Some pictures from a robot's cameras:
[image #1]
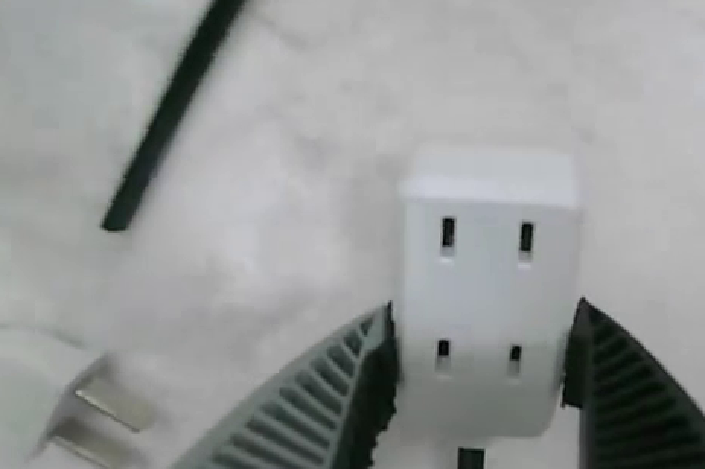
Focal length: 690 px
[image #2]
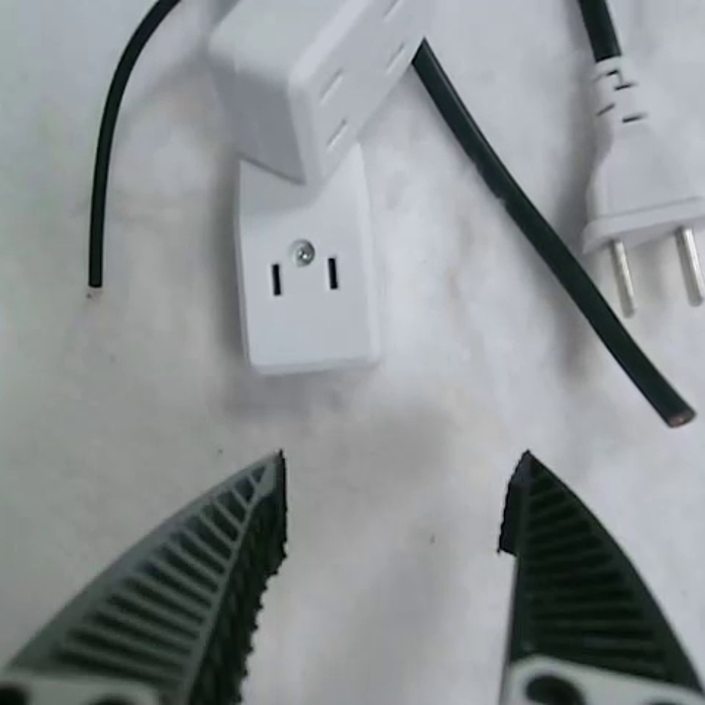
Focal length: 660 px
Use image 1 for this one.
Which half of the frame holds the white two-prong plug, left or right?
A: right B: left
B
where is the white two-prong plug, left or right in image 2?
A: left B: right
B
